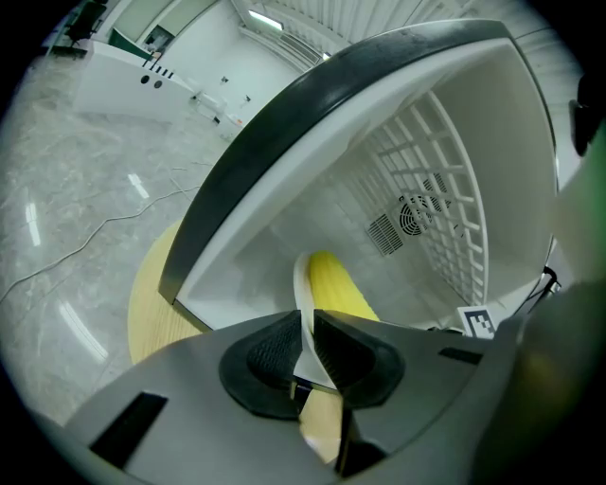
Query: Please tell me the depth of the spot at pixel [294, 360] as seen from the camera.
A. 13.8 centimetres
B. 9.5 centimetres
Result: B. 9.5 centimetres
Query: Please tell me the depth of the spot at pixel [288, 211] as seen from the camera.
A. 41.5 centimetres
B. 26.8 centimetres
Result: B. 26.8 centimetres
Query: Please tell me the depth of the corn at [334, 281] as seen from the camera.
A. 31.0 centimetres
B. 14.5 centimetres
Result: B. 14.5 centimetres
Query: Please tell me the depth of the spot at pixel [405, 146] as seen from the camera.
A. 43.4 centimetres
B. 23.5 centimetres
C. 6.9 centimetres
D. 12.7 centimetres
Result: D. 12.7 centimetres
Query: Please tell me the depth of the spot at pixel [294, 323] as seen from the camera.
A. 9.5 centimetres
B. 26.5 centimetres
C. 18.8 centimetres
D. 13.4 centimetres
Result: A. 9.5 centimetres
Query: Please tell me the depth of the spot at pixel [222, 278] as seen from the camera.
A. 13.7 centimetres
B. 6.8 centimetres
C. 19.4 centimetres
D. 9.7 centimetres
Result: A. 13.7 centimetres
